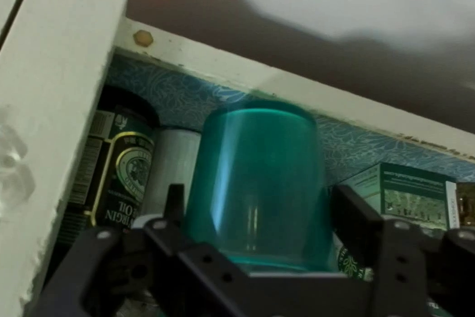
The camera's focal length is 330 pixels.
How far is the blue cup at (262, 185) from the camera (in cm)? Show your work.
True span ≈ 6.6 cm
Opposite edges: (191, 185), (325, 185)
Span in the image = 325 − 191 = 134 px
Depth = focal length × true span ÷ span in the image = 330 × 6.6 ÷ 134 = 16.3 cm
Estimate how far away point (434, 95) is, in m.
0.33
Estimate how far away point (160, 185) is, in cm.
25.7
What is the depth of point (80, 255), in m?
0.10
